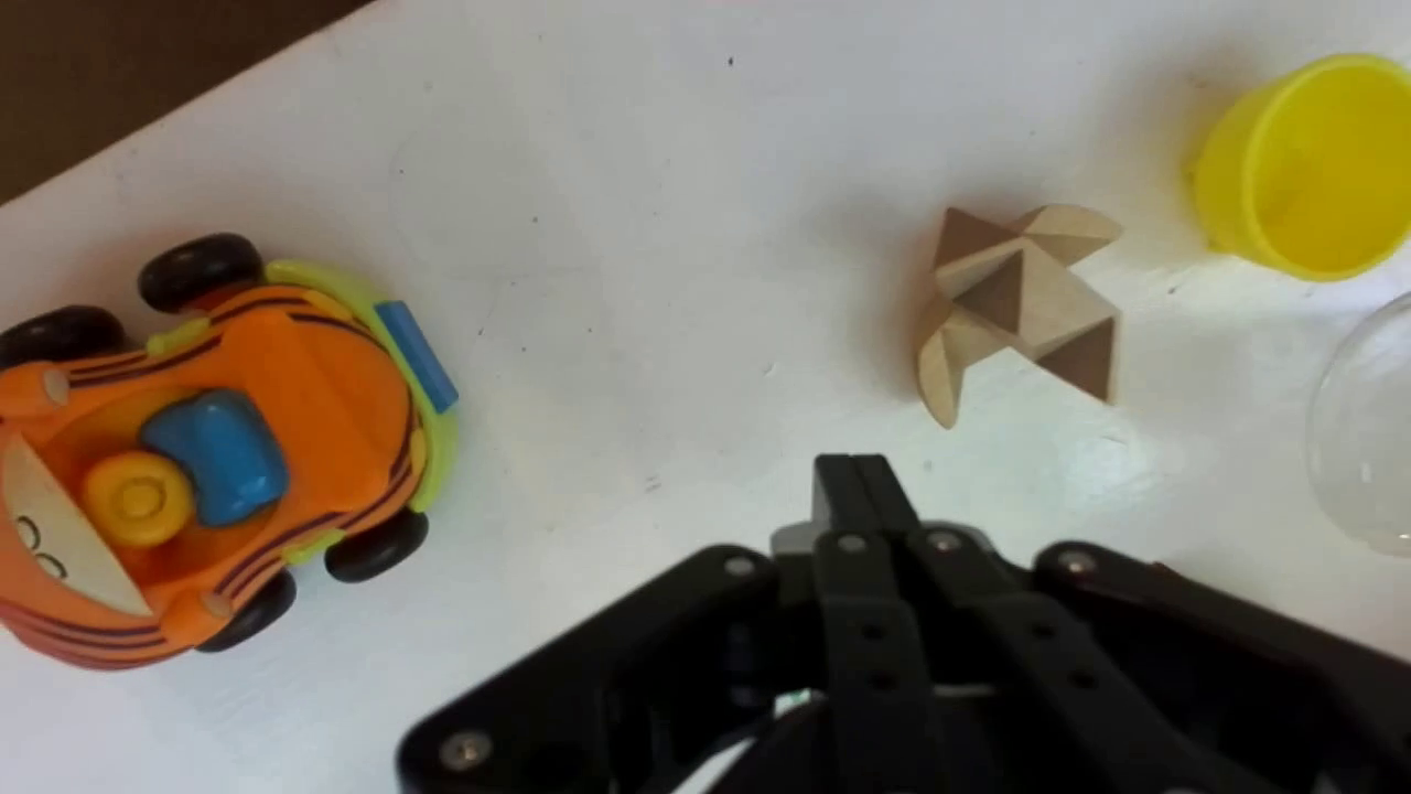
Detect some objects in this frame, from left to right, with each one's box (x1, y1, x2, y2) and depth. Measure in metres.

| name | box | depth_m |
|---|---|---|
| orange toy car | [0, 234, 457, 669] | 0.190 |
| wooden geometric block | [917, 205, 1121, 428] | 0.210 |
| yellow plastic cup | [1194, 55, 1411, 281] | 0.245 |
| clear plastic cup | [1307, 293, 1411, 557] | 0.272 |

